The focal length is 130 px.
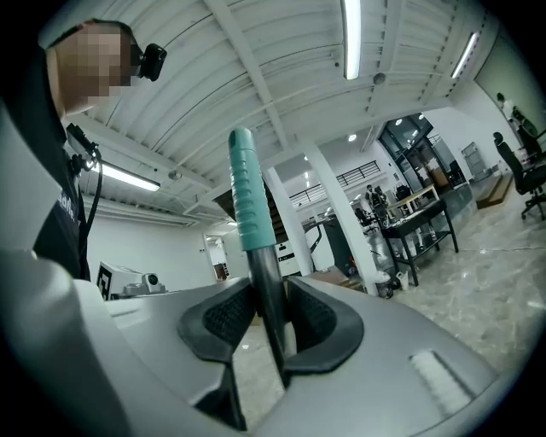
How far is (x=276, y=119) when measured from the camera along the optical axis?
1500 millimetres

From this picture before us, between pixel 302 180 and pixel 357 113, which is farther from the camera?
pixel 302 180

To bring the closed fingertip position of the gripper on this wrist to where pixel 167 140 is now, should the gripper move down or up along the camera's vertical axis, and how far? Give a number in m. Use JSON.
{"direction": "up", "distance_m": 1.020}

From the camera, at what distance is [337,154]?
7.224m

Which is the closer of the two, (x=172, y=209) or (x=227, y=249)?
(x=172, y=209)

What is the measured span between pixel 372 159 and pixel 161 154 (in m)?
9.538

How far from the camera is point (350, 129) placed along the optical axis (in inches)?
76.10

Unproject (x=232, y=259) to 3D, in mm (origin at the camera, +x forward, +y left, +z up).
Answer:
(4154, 1393, -1583)

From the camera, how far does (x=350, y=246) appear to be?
1725 mm

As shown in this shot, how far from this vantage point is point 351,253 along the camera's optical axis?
174.5 cm

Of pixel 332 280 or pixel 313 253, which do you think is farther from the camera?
pixel 313 253

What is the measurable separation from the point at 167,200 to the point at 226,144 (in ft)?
6.258

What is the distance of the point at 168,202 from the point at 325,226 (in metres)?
3.382

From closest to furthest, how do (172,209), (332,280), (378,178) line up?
(332,280), (172,209), (378,178)

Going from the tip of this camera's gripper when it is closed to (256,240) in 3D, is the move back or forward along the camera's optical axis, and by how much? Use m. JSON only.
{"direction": "back", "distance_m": 0.026}

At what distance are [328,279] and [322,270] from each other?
0.385 m

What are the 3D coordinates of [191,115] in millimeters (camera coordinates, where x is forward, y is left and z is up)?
(1177, 980, 1163)

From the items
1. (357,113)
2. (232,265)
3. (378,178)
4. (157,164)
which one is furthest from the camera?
(378,178)

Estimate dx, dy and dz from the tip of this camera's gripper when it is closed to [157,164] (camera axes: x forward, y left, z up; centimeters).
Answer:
(124.4, 157.6, 71.3)

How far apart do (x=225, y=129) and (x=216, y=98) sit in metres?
0.386

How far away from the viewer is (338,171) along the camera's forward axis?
7.169 m

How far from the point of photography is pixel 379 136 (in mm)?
5516

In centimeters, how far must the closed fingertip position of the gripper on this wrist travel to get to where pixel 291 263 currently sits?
275.6

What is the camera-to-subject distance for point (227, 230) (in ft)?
15.041

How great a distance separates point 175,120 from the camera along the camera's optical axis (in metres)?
1.134

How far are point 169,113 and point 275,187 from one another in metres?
1.942

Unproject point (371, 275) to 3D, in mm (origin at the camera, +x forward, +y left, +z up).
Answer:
(1421, -1348, -861)
